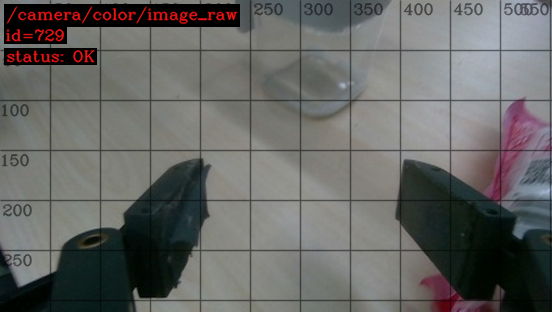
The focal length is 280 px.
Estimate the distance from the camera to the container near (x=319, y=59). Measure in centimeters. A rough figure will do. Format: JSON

{"answer_cm": 25}

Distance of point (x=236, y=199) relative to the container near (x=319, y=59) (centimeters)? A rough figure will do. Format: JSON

{"answer_cm": 15}

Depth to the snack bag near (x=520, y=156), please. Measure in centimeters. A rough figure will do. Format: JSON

{"answer_cm": 15}

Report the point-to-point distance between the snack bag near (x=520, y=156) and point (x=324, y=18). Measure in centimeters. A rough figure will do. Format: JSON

{"answer_cm": 12}

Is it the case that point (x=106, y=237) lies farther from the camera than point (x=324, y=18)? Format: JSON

{"answer": false}

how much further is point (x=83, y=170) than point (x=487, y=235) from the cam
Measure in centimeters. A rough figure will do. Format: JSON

{"answer_cm": 11}

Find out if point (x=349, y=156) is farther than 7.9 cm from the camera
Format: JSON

{"answer": true}

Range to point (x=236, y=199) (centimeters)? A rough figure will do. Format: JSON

{"answer_cm": 16}

